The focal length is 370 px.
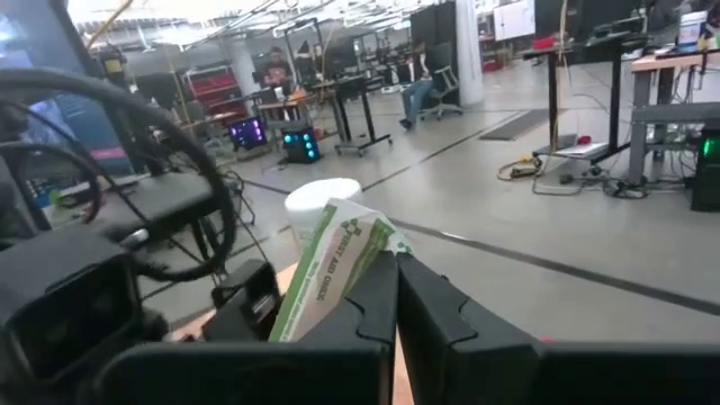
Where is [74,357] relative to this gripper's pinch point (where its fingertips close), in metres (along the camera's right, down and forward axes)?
(-0.134, 0.048, 0.048)

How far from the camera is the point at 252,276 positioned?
22.3 centimetres

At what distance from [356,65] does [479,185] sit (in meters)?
2.67

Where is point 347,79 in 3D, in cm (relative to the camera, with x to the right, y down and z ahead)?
(-17.3, -160.9, 475.8)

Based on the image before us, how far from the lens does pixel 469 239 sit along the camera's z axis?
7.692 feet

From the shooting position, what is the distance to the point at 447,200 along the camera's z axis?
293.7cm

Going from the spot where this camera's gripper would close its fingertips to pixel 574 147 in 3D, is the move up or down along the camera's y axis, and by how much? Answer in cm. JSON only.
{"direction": "up", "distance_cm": 46.6}

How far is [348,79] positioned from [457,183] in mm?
2345

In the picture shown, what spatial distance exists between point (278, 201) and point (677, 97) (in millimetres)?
3260

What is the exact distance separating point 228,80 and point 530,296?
4.97 meters

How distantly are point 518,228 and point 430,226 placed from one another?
0.58 m

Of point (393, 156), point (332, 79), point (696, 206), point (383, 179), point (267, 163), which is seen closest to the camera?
point (696, 206)

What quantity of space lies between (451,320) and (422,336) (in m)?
0.01

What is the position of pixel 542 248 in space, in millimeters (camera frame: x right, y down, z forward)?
(1048, 259, 2091)

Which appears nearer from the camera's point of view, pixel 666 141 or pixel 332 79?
pixel 666 141

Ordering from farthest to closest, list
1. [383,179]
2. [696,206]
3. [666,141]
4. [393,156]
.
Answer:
[393,156] → [383,179] → [666,141] → [696,206]

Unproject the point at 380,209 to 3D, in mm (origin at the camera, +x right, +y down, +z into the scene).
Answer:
(170, 57, 3060)

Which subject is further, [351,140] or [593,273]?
[351,140]

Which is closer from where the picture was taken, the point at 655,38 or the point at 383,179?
the point at 655,38

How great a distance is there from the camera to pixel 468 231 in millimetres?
2438

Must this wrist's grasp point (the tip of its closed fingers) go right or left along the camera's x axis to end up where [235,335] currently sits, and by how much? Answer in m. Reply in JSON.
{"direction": "left", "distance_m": 0.081}

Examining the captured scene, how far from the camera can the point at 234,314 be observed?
209mm

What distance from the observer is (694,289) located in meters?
1.56

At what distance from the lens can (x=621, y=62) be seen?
259.4 centimetres

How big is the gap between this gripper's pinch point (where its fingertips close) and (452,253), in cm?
222.5

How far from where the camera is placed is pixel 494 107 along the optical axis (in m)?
5.29

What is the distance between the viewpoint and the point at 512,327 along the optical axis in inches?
2.48
